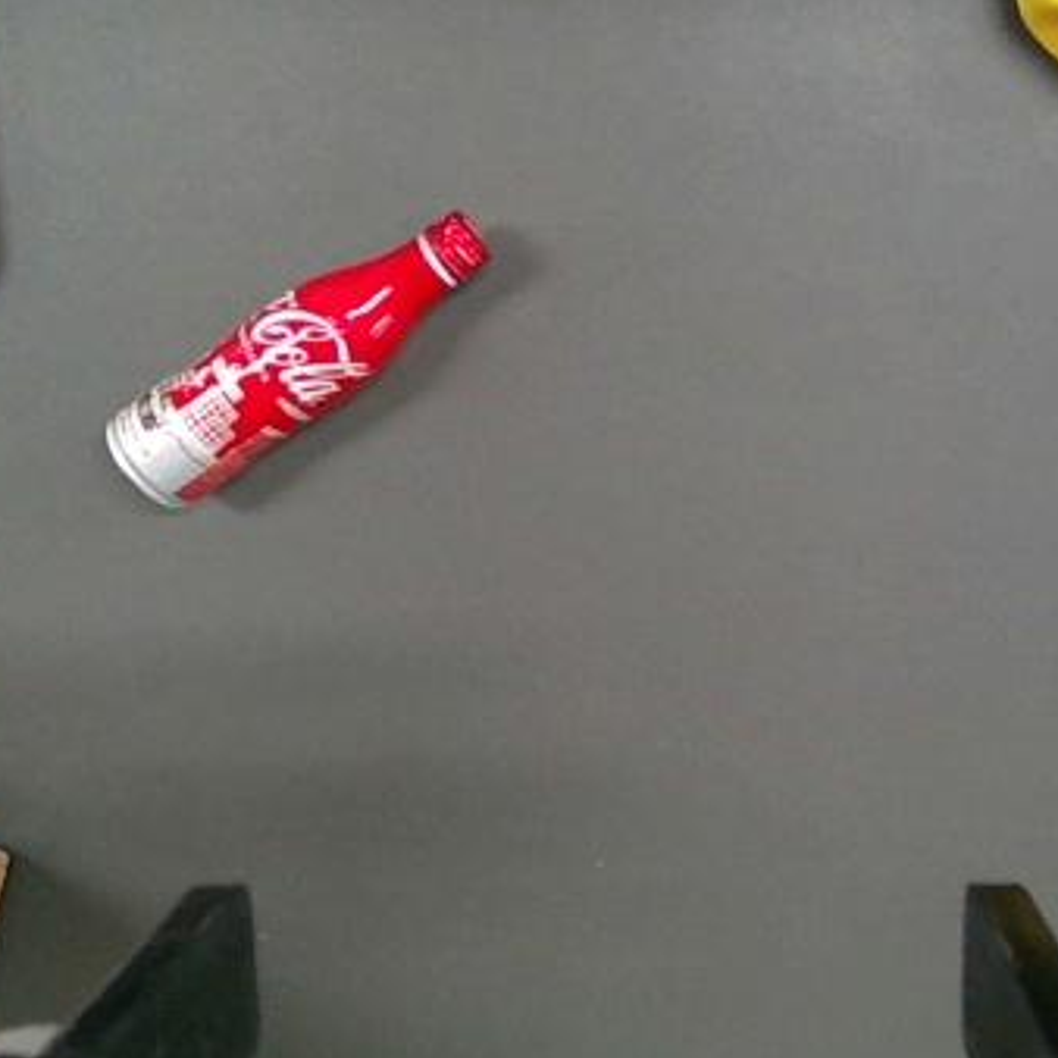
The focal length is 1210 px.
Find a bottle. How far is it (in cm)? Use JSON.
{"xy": [320, 342], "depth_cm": 51.9}
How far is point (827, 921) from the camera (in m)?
0.624
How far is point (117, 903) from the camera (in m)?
0.612
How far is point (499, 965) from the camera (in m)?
0.624
